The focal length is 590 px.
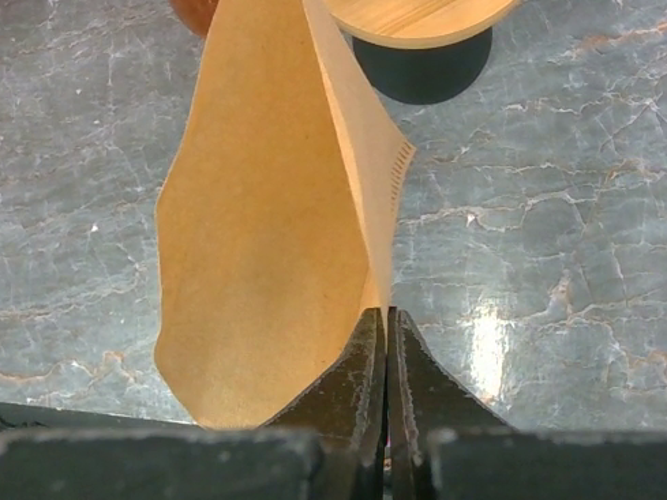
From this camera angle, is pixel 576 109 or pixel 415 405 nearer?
pixel 415 405

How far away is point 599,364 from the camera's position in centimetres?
35.4

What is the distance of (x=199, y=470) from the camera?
33 mm

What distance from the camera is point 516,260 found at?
36.7cm

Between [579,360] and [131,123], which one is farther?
[131,123]

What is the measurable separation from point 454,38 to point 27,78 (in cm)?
32.6

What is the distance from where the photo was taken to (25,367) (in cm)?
42.1

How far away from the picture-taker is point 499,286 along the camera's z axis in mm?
368

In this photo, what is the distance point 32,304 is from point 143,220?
0.319 ft

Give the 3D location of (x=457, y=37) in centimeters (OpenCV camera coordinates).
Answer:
(5.3, -9.0, 24.5)

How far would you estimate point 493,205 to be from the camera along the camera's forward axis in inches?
14.63

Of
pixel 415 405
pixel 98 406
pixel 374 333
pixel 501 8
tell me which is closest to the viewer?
pixel 415 405

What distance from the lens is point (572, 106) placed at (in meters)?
0.366

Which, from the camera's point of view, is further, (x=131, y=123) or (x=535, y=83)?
(x=131, y=123)

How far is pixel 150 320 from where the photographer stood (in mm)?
407

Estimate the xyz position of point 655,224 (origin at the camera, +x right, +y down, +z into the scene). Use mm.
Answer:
(204, -17, 353)

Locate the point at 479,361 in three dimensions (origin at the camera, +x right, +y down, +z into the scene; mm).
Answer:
(94, 71, 367)

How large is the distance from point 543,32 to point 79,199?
1.089ft

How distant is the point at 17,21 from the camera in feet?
1.438

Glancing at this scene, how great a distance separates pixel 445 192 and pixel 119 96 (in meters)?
0.234

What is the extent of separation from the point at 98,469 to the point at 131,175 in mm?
406

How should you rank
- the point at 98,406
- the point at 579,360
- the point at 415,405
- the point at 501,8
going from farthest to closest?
1. the point at 98,406
2. the point at 579,360
3. the point at 501,8
4. the point at 415,405
